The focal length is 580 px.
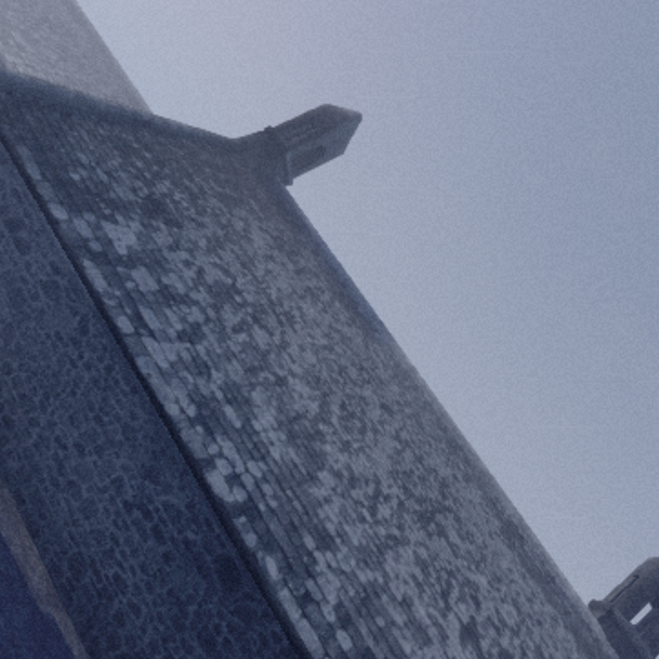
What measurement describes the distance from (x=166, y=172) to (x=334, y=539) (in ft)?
35.6

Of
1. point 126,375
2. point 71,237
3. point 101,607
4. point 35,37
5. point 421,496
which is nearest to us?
point 101,607

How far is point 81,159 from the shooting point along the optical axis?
48.5 ft

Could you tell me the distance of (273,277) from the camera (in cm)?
1672

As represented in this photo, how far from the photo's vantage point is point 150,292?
1329 cm

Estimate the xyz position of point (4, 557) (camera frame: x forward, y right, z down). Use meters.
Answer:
(9.71, -4.83, 3.45)

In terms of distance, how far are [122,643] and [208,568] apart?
1.67 meters

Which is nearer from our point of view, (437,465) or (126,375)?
(126,375)

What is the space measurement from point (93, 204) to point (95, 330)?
342cm

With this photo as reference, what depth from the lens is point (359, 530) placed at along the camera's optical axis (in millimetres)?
12469

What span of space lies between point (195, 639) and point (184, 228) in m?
9.55

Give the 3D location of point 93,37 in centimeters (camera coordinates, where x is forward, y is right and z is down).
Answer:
(4417, -1657, -2105)

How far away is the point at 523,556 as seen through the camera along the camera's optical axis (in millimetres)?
16028

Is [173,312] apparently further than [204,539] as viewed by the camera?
Yes

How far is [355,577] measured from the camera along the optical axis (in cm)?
1160

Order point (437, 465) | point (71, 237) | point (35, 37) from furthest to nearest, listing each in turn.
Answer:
point (35, 37) > point (437, 465) > point (71, 237)

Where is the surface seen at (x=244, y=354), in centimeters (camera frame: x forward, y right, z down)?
(1387, -186, 55)

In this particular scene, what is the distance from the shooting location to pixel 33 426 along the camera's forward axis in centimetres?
1160

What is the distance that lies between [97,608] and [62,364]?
175 inches

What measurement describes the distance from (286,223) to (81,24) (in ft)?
115

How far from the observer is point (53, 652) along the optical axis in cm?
935

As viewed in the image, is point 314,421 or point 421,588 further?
point 314,421

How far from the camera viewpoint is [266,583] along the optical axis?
1035 cm
